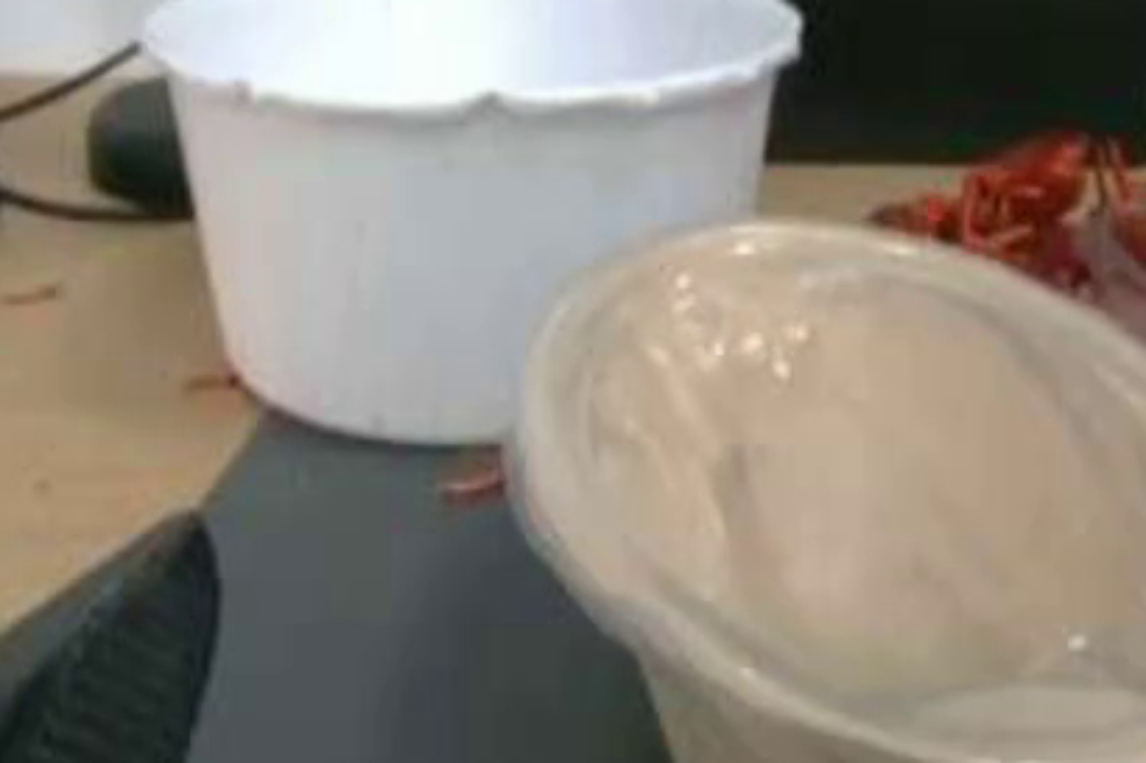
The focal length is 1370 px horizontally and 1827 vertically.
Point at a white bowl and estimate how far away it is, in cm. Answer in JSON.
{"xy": [423, 135], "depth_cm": 38.2}
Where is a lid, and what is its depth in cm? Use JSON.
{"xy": [934, 512], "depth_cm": 29.5}
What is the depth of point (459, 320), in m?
0.41
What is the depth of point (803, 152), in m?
0.71
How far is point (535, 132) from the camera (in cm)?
38.7
